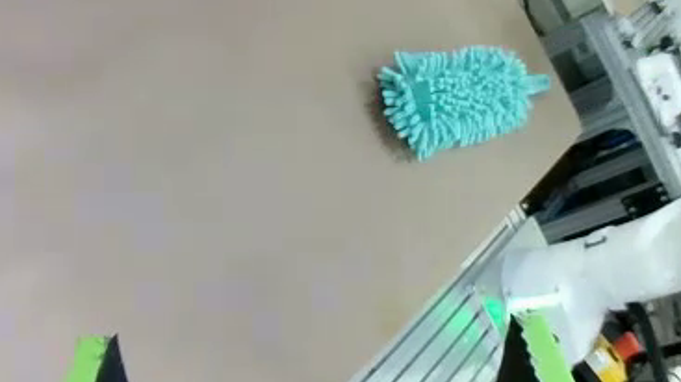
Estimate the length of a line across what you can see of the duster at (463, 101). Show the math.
Real size ~ 11.2 cm
Edge pixels: (460, 49), (467, 145)
Apparent size = sqrt((467 - 460)**2 + (145 - 49)**2) = 96 px
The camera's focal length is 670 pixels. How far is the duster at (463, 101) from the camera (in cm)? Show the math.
Distance = focal length * real size / apparent size = 670 * 11.2 / 96 = 78.2 cm
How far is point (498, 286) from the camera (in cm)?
97.1
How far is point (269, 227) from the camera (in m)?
0.551
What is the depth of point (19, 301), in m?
0.396
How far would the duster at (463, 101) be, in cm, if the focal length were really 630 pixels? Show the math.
Distance = focal length * real size / apparent size = 630 * 11.2 / 96 = 73.5 cm
